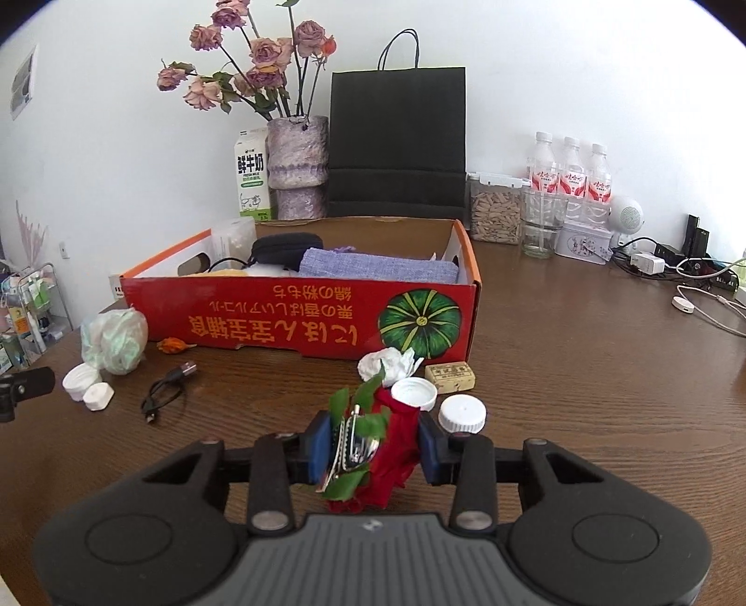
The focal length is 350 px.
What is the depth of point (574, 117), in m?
0.519
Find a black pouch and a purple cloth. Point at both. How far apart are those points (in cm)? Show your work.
Black pouch: pixel (278, 249), depth ~ 32.5 cm
Purple cloth: pixel (320, 264), depth ~ 31.8 cm
Gap in the image plane ~ 4.7 cm
Depth gap = 32.5 - 31.8 = 0.7 cm
Straight-line distance = sqrt(gap in the image plane**2 + depth gap**2) = sqrt(4.7**2 + 0.7**2) = 4.8 cm
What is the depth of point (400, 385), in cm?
23.5
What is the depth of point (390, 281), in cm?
23.3
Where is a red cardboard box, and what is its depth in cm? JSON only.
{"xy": [312, 316], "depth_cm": 25.8}
